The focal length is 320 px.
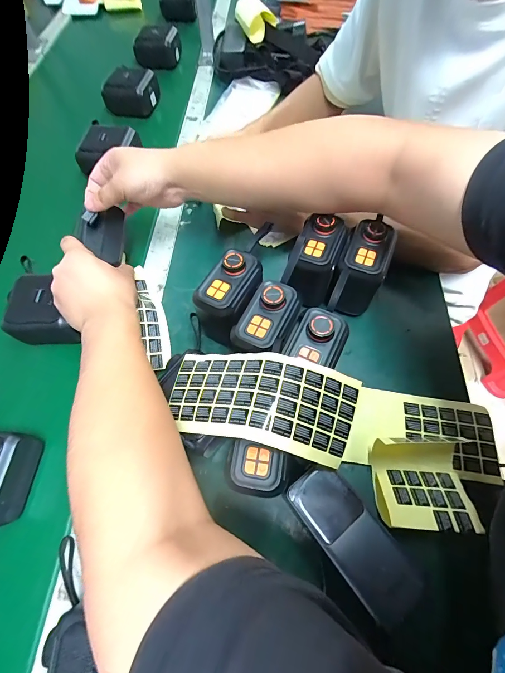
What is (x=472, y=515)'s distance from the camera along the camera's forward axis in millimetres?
302

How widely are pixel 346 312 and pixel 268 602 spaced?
1.124 feet

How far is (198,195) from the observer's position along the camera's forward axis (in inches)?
14.49

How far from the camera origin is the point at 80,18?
914mm

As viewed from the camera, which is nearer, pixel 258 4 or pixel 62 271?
pixel 62 271

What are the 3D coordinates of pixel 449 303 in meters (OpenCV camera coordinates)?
(0.362, -0.060, 0.580)

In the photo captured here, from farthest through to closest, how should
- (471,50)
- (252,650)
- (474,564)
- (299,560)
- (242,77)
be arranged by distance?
(242,77), (471,50), (299,560), (474,564), (252,650)

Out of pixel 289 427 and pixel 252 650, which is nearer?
pixel 252 650

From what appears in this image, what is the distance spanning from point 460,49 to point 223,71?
1.673 feet

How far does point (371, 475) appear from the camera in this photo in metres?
0.336

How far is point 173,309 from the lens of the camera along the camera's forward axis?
447mm

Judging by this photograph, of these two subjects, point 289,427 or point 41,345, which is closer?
point 289,427

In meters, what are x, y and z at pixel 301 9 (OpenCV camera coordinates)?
(0.119, -0.802, 0.772)

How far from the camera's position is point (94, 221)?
385mm

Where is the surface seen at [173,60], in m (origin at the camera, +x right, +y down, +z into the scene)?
(-0.186, -0.647, 0.739)

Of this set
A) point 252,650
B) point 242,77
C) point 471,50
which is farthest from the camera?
point 242,77

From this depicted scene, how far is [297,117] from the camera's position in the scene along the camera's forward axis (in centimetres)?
54.8

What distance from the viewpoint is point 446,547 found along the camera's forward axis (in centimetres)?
28.0

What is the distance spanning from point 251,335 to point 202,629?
0.748ft

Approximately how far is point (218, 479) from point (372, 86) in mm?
655

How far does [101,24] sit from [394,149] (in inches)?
47.47

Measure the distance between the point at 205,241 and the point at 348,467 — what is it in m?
0.384

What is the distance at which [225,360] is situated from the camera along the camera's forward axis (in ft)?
1.059
